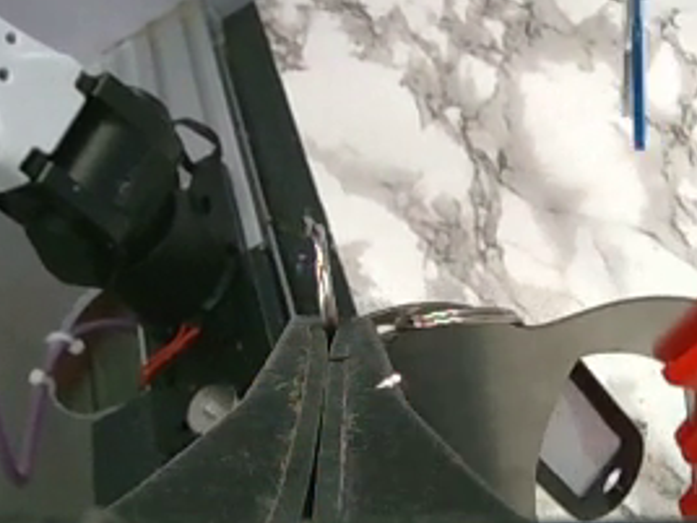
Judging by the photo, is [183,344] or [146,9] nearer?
[183,344]

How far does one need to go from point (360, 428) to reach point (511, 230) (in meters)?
0.414

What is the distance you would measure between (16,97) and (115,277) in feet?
0.344

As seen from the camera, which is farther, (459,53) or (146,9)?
(146,9)

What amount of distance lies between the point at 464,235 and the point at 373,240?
5.4cm

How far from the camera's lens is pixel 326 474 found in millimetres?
91

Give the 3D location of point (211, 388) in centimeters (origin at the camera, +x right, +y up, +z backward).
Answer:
(-7.1, -6.6, -53.8)

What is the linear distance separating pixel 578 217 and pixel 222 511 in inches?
16.87

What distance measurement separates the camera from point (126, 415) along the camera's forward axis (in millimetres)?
562

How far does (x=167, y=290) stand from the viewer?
0.539m

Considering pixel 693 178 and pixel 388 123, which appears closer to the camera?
pixel 693 178

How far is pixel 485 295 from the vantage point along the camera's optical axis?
1.620ft

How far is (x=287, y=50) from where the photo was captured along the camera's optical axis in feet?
2.255

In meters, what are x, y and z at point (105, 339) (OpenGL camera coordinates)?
(-0.144, -0.045, -0.611)

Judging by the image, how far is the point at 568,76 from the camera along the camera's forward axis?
1.792 ft

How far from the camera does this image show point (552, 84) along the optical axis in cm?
54.8

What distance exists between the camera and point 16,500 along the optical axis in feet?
1.866
